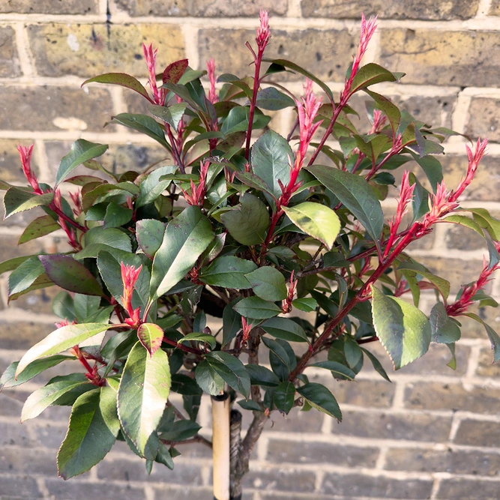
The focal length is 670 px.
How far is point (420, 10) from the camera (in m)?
0.93
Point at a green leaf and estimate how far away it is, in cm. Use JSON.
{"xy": [143, 397], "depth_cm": 55.9}
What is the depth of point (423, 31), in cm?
94.3
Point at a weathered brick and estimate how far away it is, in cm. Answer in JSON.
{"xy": [101, 47], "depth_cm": 97.3}
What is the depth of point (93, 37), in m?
0.97
